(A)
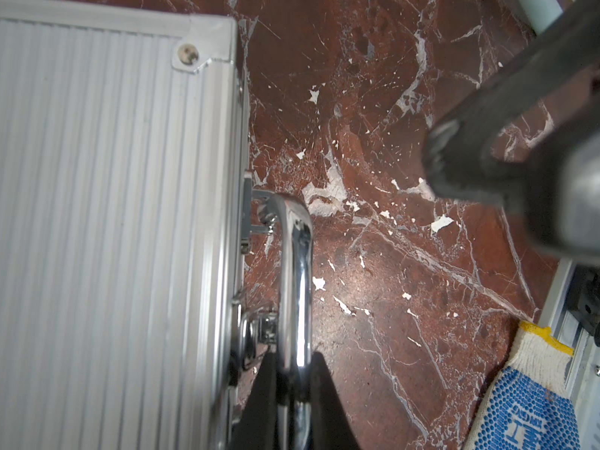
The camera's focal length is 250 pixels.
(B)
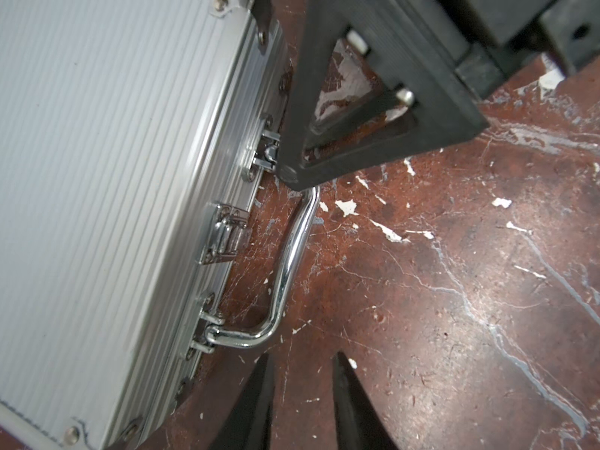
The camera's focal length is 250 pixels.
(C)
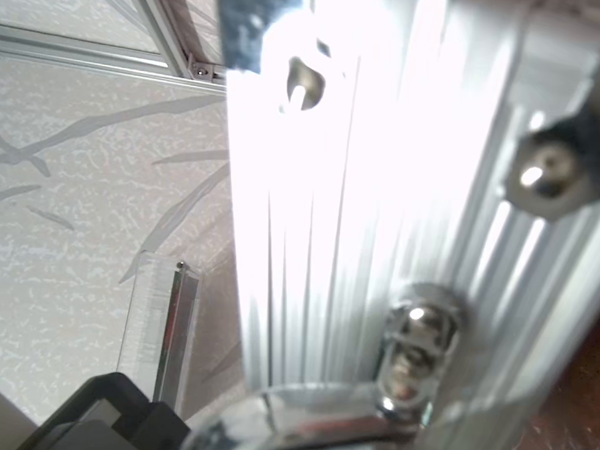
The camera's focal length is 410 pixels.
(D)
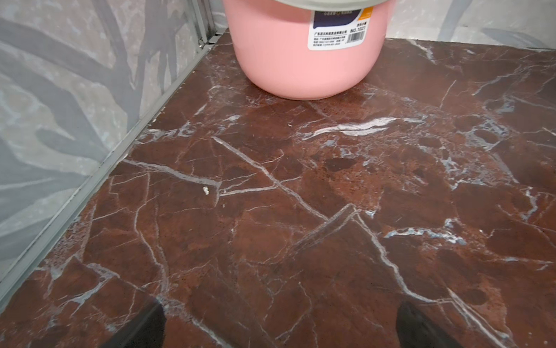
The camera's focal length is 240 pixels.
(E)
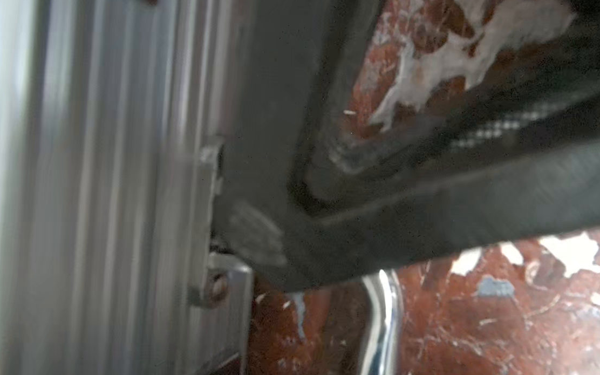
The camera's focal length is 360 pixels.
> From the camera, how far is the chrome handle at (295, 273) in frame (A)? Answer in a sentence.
The chrome handle at (295, 273) in frame (A) sits 8.4 cm from the camera.
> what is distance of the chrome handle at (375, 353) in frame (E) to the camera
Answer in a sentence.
Looking through the camera, the chrome handle at (375, 353) in frame (E) is about 8.0 cm away.
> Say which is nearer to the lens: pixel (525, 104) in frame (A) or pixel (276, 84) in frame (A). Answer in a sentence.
For pixel (525, 104) in frame (A) versus pixel (276, 84) in frame (A), closer to the camera is pixel (525, 104) in frame (A).
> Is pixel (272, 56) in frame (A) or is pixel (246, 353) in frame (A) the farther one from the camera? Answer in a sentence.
Depth comparison of pixel (272, 56) in frame (A) and pixel (246, 353) in frame (A): the farther is pixel (272, 56) in frame (A).
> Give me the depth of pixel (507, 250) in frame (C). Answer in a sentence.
Along the camera's viewing axis, pixel (507, 250) in frame (C) is 5.6 cm out.
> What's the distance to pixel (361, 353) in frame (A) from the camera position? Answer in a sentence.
The depth at pixel (361, 353) in frame (A) is 20.0 cm.
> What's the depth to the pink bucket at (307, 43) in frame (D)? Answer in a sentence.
Seen from the camera, the pink bucket at (307, 43) in frame (D) lies at a depth of 20.5 cm.
